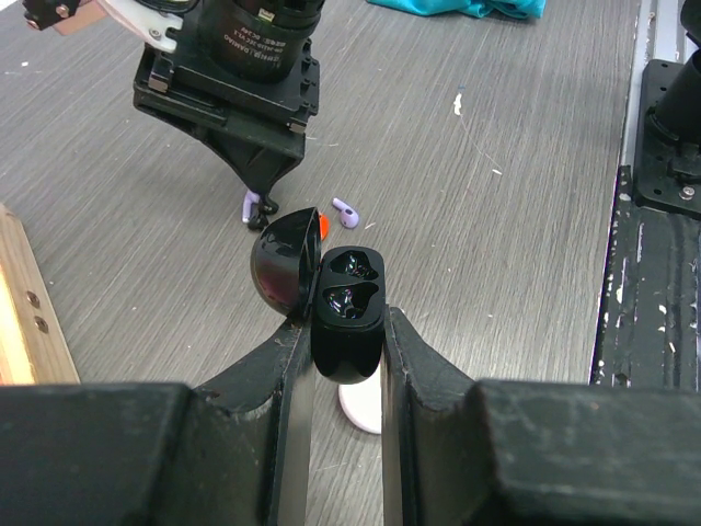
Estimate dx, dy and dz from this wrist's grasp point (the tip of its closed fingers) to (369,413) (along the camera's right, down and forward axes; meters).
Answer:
(0.014, 0.071, 0.103)

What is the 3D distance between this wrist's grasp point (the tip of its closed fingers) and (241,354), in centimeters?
15.7

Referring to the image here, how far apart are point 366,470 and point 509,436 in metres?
0.235

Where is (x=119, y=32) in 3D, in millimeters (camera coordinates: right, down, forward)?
(-263, -265, 484)

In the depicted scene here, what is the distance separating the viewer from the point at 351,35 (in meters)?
0.476

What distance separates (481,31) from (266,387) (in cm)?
51.9

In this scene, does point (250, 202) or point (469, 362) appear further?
point (250, 202)

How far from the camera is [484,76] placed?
17.19 inches

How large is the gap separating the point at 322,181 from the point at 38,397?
33.9 cm

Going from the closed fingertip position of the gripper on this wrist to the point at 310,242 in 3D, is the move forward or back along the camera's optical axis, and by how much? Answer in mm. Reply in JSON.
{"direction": "back", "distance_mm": 21}

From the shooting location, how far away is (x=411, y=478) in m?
0.067

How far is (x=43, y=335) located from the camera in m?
0.259

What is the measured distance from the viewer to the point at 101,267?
0.319 metres

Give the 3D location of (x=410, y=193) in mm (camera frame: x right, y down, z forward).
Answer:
(49, -59, 355)

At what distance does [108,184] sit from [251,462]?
0.374 meters

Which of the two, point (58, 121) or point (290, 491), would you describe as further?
point (58, 121)

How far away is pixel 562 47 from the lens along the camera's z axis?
0.462 m

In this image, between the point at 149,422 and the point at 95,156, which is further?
the point at 95,156

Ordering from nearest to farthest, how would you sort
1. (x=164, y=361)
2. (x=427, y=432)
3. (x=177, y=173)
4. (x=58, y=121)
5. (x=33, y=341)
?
(x=427, y=432) < (x=33, y=341) < (x=164, y=361) < (x=177, y=173) < (x=58, y=121)

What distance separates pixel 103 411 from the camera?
33 mm

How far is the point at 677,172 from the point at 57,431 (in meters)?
0.438

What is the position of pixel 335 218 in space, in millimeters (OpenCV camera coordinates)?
(-12, -37, 342)

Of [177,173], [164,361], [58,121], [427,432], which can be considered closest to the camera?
[427,432]

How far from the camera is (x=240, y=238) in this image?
0.332m

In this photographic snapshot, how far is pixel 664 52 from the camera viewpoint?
1.497 feet

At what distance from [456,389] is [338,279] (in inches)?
2.28

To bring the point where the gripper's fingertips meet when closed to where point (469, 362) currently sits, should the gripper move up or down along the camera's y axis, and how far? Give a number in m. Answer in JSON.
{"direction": "down", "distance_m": 0.047}
